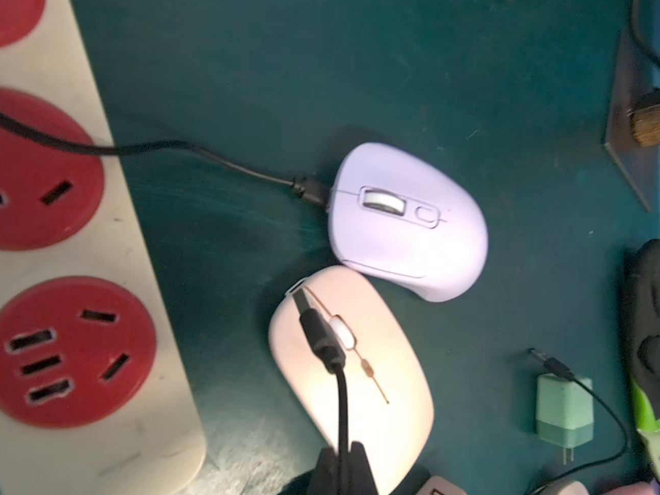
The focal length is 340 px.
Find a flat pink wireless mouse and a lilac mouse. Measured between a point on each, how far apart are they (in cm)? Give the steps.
Flat pink wireless mouse: pixel (366, 400), depth ≈ 14.5 cm
Lilac mouse: pixel (408, 221), depth ≈ 15.2 cm
Offset in the image plane ≈ 7.4 cm
Depth offset = 15.2 − 14.5 = 0.7 cm
Straight-line distance = √(offset in the image plane² + depth offset²) = √(7.4² + 0.7²) = 7.4 cm
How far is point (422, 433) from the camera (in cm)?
17.0
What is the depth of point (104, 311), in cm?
9.1
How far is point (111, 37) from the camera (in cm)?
11.7
